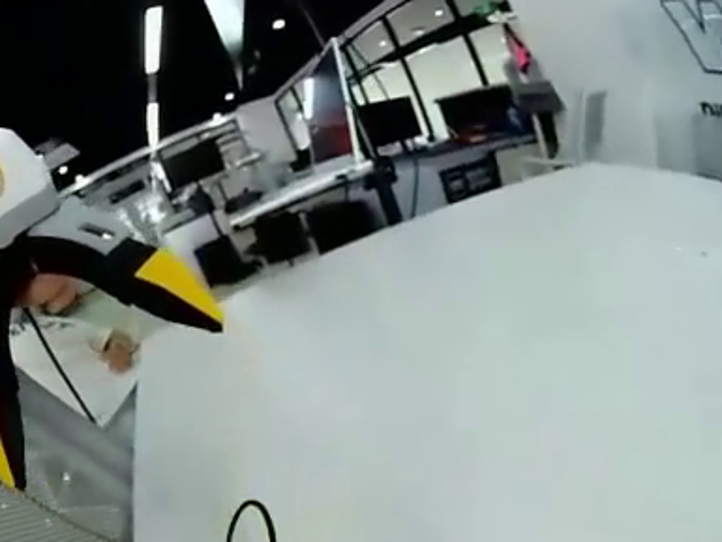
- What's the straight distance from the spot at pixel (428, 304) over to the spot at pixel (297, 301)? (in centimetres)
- 16.7 centimetres
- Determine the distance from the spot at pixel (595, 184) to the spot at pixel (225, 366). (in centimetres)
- 65.7 centimetres
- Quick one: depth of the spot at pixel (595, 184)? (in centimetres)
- 60.9 centimetres
